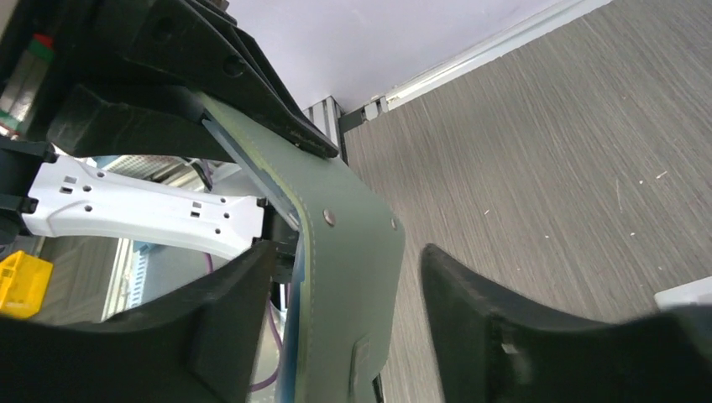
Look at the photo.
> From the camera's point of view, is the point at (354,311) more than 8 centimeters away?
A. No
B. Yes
B
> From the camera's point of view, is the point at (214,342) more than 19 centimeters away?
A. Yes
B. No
B
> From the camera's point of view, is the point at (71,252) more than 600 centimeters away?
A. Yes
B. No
B
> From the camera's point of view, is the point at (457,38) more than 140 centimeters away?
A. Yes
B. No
B
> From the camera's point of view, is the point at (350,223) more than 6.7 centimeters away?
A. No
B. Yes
B
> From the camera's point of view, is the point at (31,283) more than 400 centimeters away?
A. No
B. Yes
A
